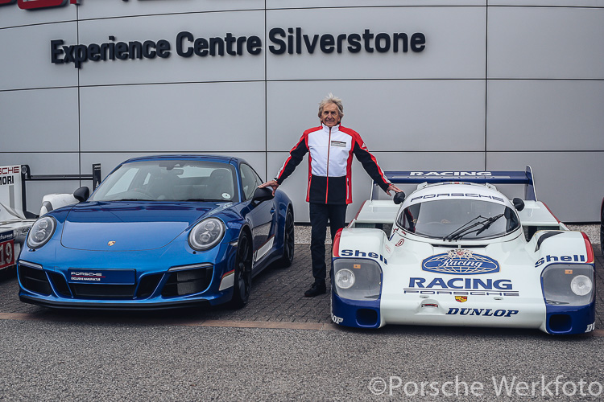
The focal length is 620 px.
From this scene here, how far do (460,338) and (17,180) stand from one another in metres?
6.05

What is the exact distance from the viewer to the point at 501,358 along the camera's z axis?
3.91 meters

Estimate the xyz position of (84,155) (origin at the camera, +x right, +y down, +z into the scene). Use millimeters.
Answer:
(-4135, -864, 11812)

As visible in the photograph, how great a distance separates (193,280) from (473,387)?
7.33 feet

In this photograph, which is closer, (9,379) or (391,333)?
(9,379)

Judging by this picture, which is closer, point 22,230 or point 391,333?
point 391,333

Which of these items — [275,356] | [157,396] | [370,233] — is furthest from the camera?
[370,233]

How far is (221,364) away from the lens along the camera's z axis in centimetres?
382

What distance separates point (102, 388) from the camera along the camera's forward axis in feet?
11.1

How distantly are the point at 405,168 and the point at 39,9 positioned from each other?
297 inches

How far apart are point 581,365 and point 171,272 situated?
2.84 m

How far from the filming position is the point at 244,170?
6.70 meters

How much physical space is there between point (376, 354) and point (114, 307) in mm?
1957

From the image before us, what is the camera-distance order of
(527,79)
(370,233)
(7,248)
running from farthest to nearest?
1. (527,79)
2. (7,248)
3. (370,233)

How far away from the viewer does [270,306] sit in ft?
17.9

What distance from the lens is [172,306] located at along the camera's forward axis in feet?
15.2

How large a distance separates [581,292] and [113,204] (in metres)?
3.92

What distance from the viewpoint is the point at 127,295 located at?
462 centimetres

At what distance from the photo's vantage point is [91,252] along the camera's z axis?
471 cm

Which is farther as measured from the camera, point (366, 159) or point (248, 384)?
point (366, 159)

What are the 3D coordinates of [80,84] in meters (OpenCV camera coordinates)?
(-4.17, -2.19, 11.73)

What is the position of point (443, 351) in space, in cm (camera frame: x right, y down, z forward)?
(92, 99, 406)

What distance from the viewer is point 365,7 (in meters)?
10.7
